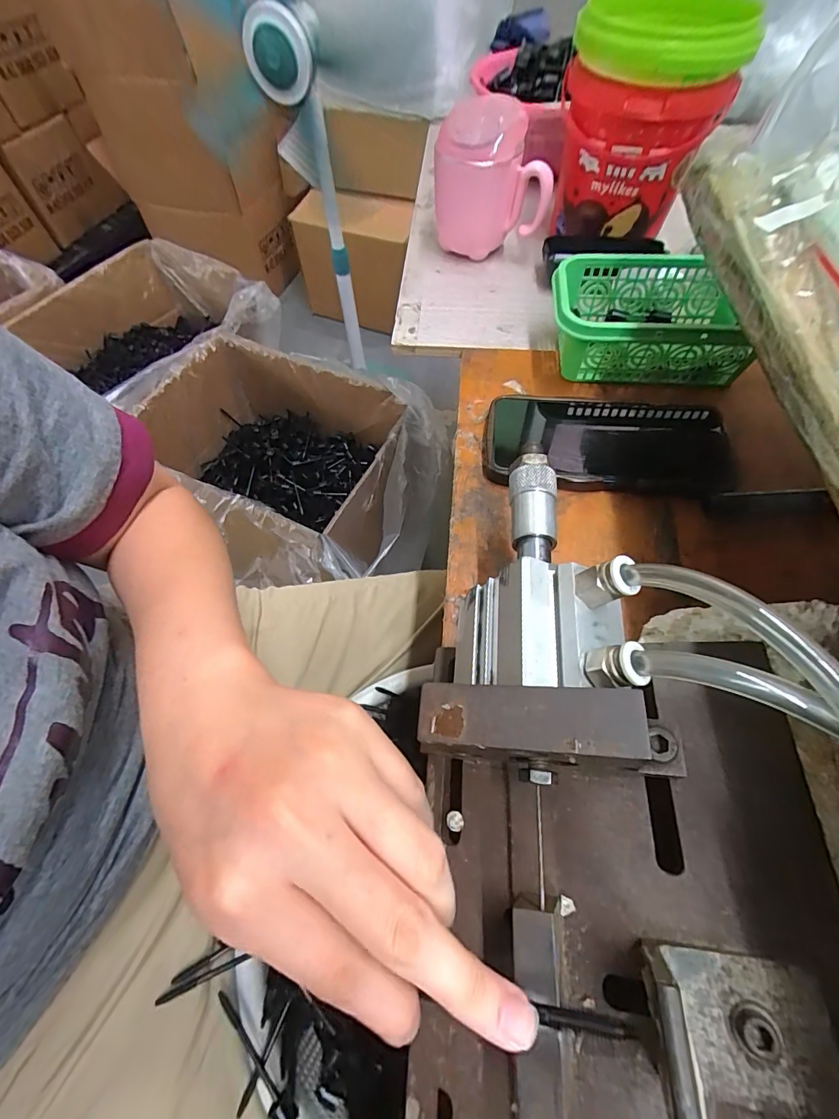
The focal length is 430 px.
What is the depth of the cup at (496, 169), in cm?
40.6
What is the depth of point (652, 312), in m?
0.308
